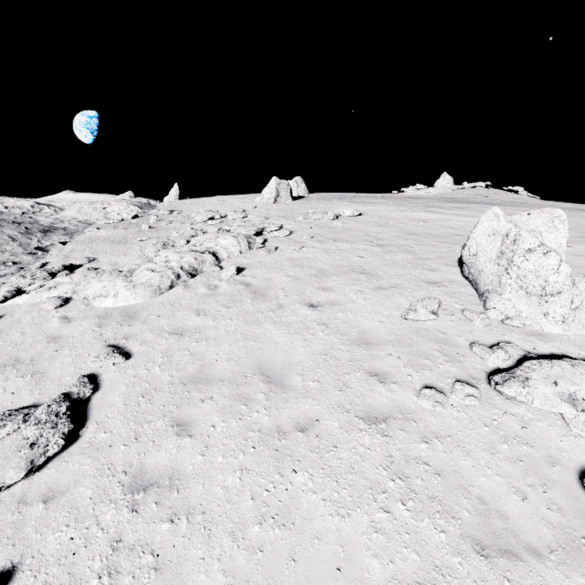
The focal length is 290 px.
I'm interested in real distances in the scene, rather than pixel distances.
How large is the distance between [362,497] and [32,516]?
502cm

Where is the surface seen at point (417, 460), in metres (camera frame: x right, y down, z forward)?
(2.05, 2.75, 4.80)

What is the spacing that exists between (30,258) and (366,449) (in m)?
18.3

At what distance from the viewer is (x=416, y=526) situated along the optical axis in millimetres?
4031

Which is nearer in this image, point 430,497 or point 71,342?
point 430,497

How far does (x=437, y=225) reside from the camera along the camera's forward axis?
650 inches

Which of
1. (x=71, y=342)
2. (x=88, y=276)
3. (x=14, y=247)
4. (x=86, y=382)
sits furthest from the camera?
(x=14, y=247)

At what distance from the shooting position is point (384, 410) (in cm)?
564

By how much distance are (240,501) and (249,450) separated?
31.5 inches

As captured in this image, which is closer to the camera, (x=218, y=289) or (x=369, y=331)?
(x=369, y=331)

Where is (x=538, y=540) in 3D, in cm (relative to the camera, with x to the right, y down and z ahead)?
(322, 324, 382)

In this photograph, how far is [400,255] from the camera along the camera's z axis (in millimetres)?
12414

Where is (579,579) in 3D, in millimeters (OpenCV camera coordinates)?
(3421, 3421, 3480)

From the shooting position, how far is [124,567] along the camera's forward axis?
3877mm

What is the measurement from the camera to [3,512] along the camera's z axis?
4.54 m

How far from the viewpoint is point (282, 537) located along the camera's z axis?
13.2ft

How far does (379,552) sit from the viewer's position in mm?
3824

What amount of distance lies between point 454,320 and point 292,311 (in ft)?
14.9

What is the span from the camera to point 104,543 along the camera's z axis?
411cm

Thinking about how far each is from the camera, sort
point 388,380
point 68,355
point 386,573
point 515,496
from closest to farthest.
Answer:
1. point 386,573
2. point 515,496
3. point 388,380
4. point 68,355

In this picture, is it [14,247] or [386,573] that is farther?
[14,247]

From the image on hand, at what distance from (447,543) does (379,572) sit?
0.99 m

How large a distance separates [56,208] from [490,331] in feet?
98.6
